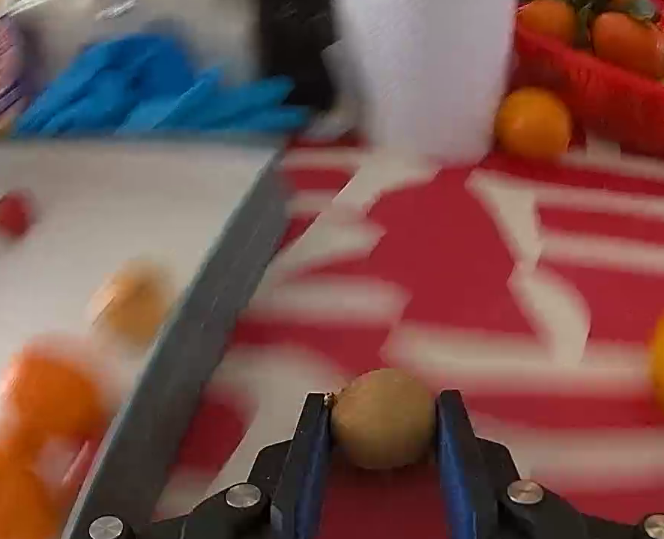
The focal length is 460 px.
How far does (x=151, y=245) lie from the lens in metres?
0.179

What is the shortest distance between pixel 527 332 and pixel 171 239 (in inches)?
5.45

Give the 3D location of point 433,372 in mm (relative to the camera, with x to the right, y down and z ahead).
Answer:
(30, 31, 133)

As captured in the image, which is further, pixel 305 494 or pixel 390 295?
pixel 390 295

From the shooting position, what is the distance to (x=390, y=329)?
0.145m

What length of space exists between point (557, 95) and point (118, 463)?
0.764 feet

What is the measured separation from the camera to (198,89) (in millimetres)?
188

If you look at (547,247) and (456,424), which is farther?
(547,247)

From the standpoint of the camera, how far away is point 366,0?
0.157 meters

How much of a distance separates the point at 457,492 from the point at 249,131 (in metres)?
0.182

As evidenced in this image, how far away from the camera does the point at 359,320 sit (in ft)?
0.487

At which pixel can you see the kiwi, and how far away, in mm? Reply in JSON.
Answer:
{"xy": [383, 427], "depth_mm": 98}

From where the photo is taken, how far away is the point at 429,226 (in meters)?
0.173

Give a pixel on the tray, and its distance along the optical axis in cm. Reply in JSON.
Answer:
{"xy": [213, 306], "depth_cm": 12.9}

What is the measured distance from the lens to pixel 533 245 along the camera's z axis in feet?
0.527

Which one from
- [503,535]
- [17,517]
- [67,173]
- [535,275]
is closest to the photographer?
[503,535]

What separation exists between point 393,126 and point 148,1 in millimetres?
142

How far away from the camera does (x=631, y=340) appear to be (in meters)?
0.129

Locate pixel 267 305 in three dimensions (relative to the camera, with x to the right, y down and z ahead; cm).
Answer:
(-2.2, 1.2, 15.7)
